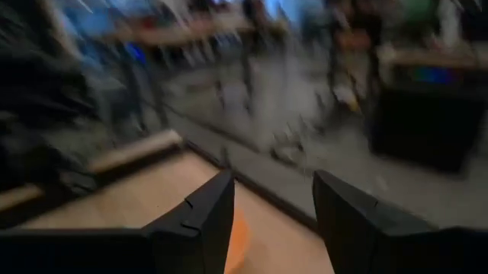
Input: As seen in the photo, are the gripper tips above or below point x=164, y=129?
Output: below
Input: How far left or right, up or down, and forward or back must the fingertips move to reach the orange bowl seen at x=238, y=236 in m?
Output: left 0.021, down 0.248, forward 0.238
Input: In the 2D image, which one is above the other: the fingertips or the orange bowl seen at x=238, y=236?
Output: the fingertips
